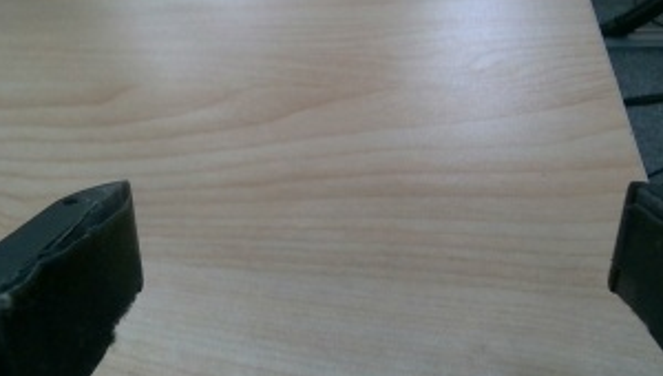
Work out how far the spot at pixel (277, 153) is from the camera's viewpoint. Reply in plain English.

The spot at pixel (277, 153) appears at a camera distance of 17.5 cm.

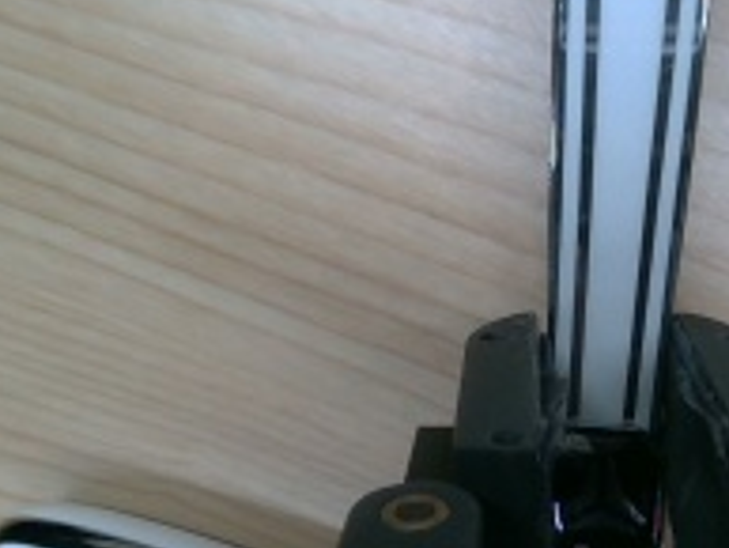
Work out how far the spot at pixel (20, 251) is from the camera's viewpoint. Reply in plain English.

The spot at pixel (20, 251) appears at a camera distance of 13.5 cm.

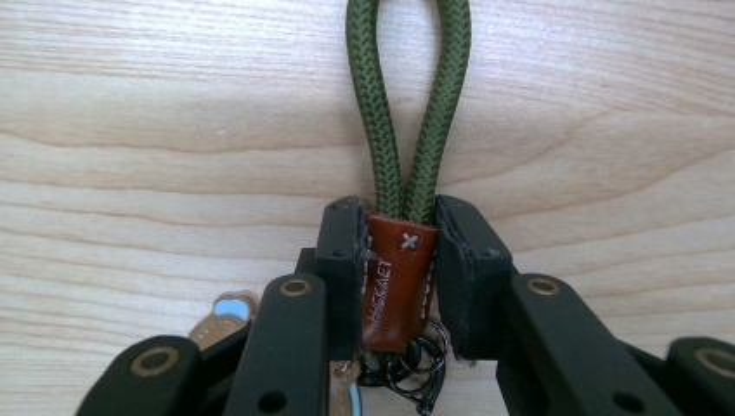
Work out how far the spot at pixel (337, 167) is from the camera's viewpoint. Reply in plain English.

The spot at pixel (337, 167) appears at a camera distance of 10.6 cm.

